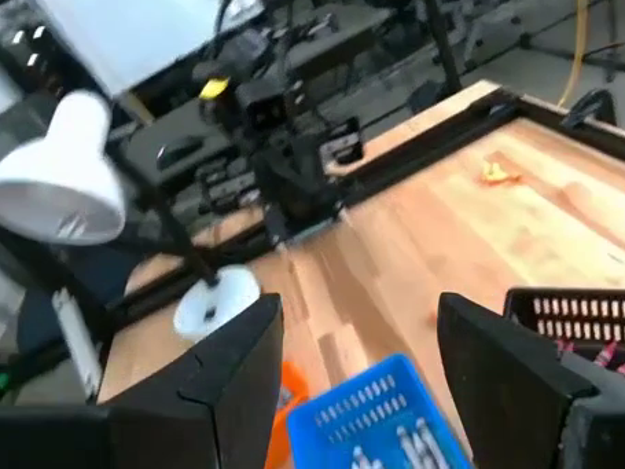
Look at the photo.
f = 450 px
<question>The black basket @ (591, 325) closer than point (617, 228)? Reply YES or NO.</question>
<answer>YES</answer>
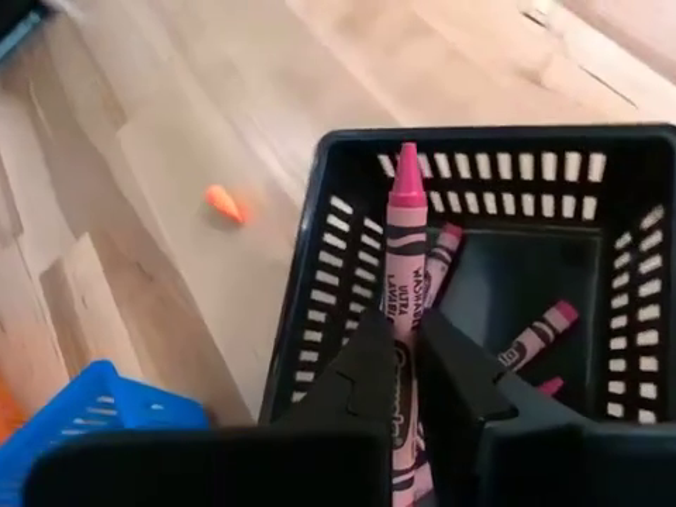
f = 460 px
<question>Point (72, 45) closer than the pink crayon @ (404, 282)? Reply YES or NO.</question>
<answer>NO</answer>
